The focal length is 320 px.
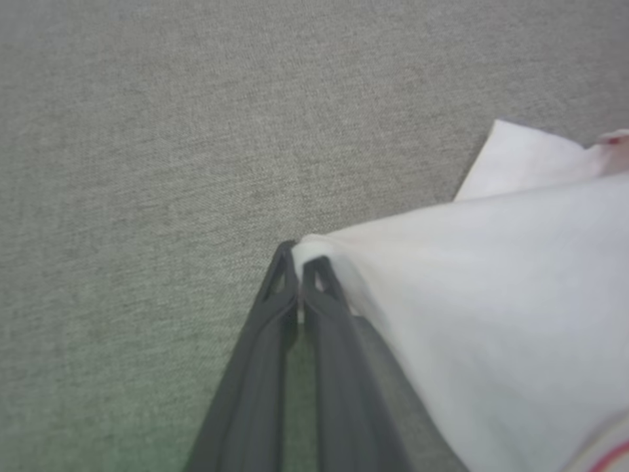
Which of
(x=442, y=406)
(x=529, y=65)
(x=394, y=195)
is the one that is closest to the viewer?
(x=442, y=406)

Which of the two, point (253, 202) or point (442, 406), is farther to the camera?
point (253, 202)

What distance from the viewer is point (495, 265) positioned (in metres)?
0.10

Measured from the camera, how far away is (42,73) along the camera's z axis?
149 mm

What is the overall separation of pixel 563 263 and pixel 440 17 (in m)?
0.13

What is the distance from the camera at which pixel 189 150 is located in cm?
12.4

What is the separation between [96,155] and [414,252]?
127 millimetres

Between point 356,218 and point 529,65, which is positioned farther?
point 529,65

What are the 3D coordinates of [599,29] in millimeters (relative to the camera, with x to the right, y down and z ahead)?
(138, -100, 143)

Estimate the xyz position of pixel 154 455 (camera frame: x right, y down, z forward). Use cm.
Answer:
(-4.5, 6.2, 9.1)

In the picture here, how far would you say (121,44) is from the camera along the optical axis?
153 millimetres

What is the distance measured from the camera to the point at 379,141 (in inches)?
4.84

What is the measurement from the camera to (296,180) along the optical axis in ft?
0.39

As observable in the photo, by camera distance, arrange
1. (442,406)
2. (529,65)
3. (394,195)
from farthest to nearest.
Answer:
(529,65), (394,195), (442,406)

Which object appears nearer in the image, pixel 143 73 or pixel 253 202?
pixel 253 202

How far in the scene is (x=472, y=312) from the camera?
99mm

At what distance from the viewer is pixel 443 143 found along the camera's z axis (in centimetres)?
12.2

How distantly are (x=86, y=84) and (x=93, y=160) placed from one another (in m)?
0.05

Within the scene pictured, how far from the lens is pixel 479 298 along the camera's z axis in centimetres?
10.0

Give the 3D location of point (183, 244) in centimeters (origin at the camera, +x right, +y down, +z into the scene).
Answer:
(-4.5, 0.3, 11.1)

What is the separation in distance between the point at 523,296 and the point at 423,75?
9.7cm

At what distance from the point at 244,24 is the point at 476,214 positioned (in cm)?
13.9

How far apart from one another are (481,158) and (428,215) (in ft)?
0.11
